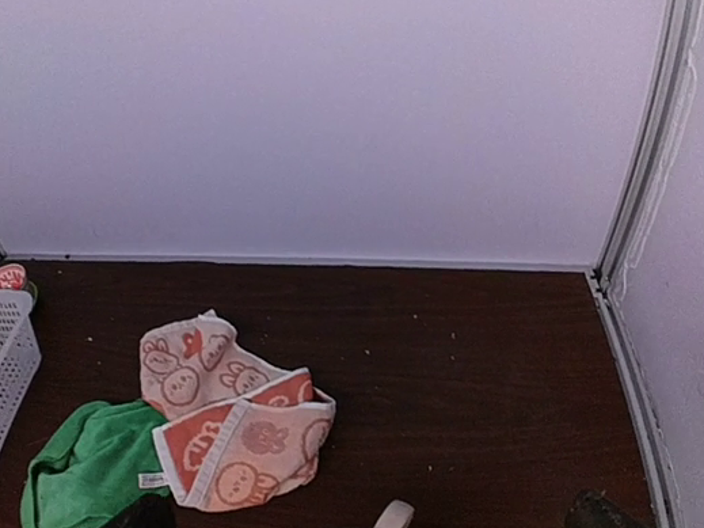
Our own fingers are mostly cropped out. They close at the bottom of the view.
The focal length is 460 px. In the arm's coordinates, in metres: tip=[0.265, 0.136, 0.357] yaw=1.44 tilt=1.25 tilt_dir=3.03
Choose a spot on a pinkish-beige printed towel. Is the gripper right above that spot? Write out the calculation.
Pinkish-beige printed towel: pixel (242, 439)
Spot straight below the gripper: below the image
Gap right in the image ~ -0.151 m
Gap up in the image ~ 0.194 m
Image right, in the arm's axes = (cos(yaw), sin(yaw)) = (cos(1.44), sin(1.44)) = (0.130, 0.991)
Image up, in the arm's axes = (-sin(yaw), cos(yaw)) = (-0.991, 0.130)
Move = gap right * image right + gap up * image up = -0.151 * (0.130, 0.991) + 0.194 * (-0.991, 0.130) = (-0.212, -0.124) m
Goal = tip + move = (0.265, 0.136) + (-0.212, -0.124) = (0.053, 0.012) m
Length of the move = sqrt((-0.212)**2 + (-0.124)**2) = 0.246 m
Lined up (within 0.02 m)? 0.246 >= 0.02, so no
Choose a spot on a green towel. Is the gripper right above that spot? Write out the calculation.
Green towel: pixel (82, 482)
Spot straight below the gripper: below the image
Gap right in the image ~ -0.306 m
Gap up in the image ~ 0.110 m
Image right, in the arm's axes = (cos(yaw), sin(yaw)) = (cos(1.44), sin(1.44)) = (0.130, 0.991)
Image up, in the arm's axes = (-sin(yaw), cos(yaw)) = (-0.991, 0.130)
Move = gap right * image right + gap up * image up = -0.306 * (0.130, 0.991) + 0.110 * (-0.991, 0.130) = (-0.149, -0.289) m
Goal = tip + move = (0.265, 0.136) + (-0.149, -0.289) = (0.116, -0.153) m
Length of the move = sqrt((-0.149)**2 + (-0.289)**2) = 0.325 m
Lined up (within 0.02 m)? 0.325 >= 0.02, so no
